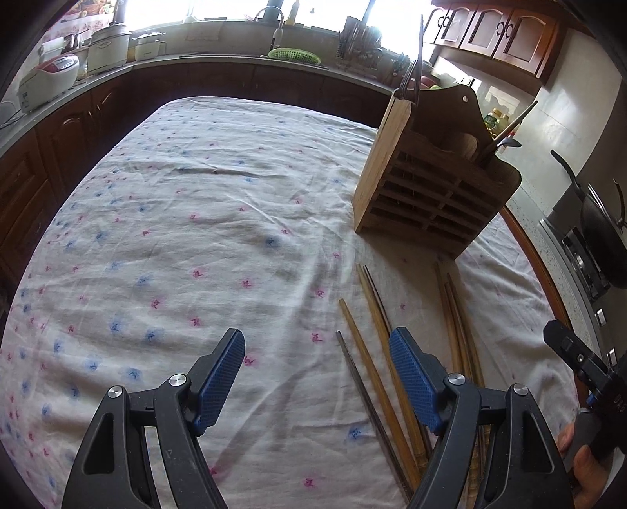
camera-to-flowered tablecloth at (195, 234) distance - 18.4 centimetres
lens-to-spot at pixel (132, 253) distance - 15.5 centimetres
depth order the spot at pixel (449, 381) vs the wooden utensil holder at (435, 183) - farther - the wooden utensil holder at (435, 183)
measured distance the flowered tablecloth at (195, 234) to the wooden utensil holder at (435, 183) - 21.4 centimetres
distance the spot at pixel (173, 385) to the spot at pixel (329, 266) - 15.5 centimetres
